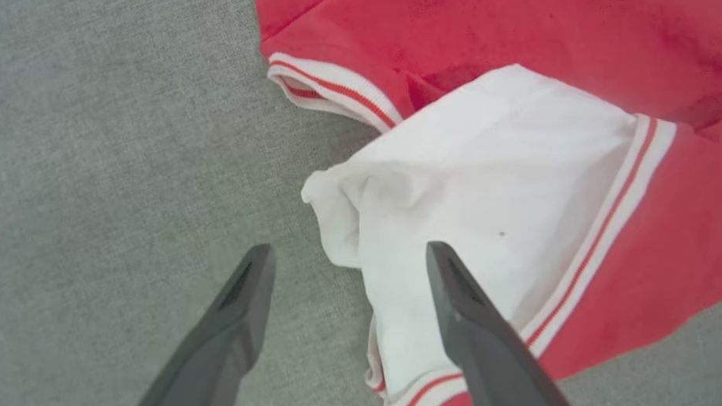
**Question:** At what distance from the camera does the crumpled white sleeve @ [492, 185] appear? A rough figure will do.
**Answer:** 17cm

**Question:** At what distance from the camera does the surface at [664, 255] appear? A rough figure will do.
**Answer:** 18cm

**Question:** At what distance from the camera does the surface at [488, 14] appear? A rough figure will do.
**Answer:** 18cm

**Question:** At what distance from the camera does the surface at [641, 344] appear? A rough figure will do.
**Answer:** 19cm

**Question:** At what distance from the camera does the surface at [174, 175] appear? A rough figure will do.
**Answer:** 18cm

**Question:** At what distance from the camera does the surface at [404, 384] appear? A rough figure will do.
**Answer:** 18cm

